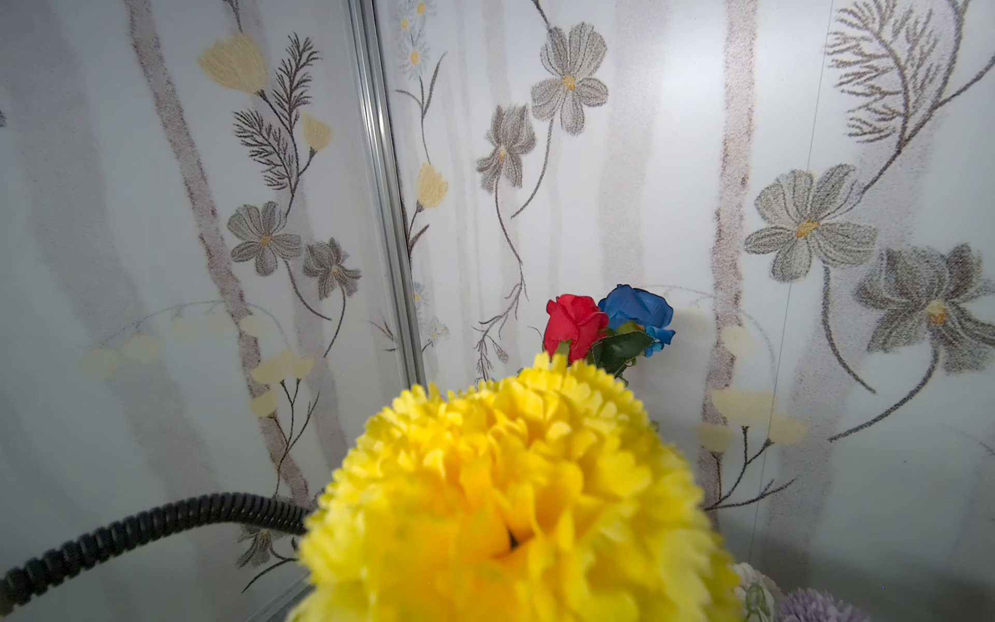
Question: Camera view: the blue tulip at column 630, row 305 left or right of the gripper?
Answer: right

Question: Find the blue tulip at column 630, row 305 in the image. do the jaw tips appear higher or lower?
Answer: lower

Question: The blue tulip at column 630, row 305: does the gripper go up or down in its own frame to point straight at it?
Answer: down

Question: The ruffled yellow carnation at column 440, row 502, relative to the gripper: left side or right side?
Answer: left

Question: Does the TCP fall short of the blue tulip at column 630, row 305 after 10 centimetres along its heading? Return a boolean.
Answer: true

